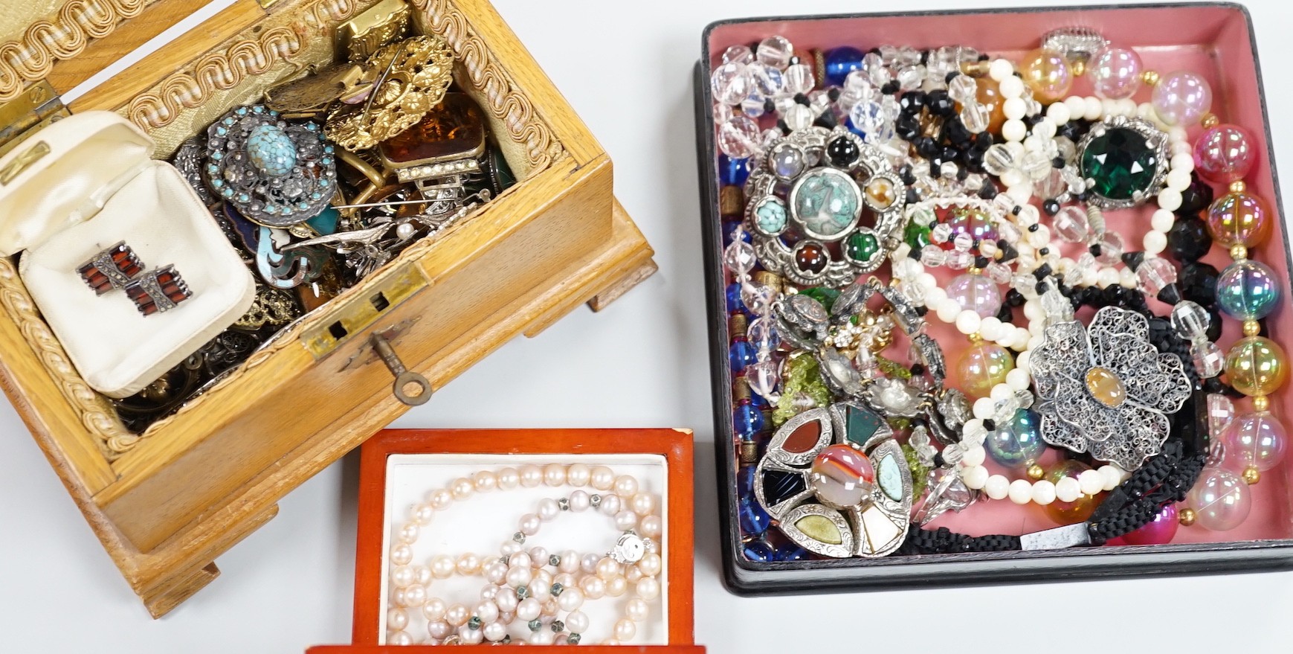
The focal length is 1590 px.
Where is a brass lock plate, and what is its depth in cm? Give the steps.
Location: (363, 311)
Edges: (305, 349), (423, 272)
Span in the image = √((423 − 305)² + (349 − 272)²) = 141 px
True span ≈ 5.0 cm
Distance = focal length × true span ÷ span in the image = 1590 × 5.0 ÷ 141 = 56.4 cm
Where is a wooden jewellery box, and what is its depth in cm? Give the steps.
Location: (500, 510)
Edges: (360, 522), (689, 518)
Span in the image = √((689 − 360)² + (522 − 518)²) = 329 px
True span ≈ 13.4 cm
Distance = focal length × true span ÷ span in the image = 1590 × 13.4 ÷ 329 = 64.8 cm
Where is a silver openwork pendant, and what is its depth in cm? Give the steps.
Location: (1107, 388)
Edges: (1049, 325), (1161, 446)
Span in the image = √((1161 − 1049)² + (446 − 325)²) = 165 px
True span ≈ 6.7 cm
Distance = focal length × true span ÷ span in the image = 1590 × 6.7 ÷ 165 = 64.6 cm
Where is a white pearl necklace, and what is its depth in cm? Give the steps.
Location: (531, 568)
Edges: (392, 596), (661, 533)
Span in the image = √((661 − 392)² + (596 − 533)²) = 276 px
True span ≈ 11.1 cm
Distance = focal length × true span ÷ span in the image = 1590 × 11.1 ÷ 276 = 63.9 cm
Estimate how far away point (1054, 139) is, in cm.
68.9
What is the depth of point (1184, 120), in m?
0.684
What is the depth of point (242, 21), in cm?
59.8
